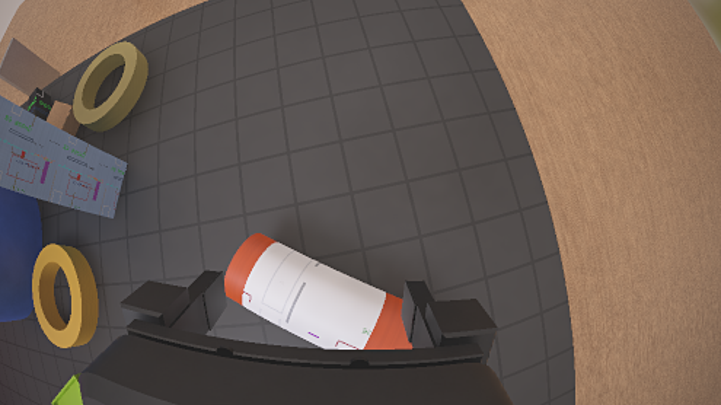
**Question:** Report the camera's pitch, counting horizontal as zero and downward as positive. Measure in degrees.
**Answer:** 79

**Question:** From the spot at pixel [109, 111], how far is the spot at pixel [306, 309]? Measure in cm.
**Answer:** 28.7

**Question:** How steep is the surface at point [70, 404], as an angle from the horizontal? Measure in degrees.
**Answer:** 0

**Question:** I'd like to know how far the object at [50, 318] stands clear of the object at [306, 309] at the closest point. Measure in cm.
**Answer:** 17.8

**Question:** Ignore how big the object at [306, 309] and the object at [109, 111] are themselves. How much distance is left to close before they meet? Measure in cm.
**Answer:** 22.3

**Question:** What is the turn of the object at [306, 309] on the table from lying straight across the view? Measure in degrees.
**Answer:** 24

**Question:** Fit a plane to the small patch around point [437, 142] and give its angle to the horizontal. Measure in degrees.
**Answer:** 0

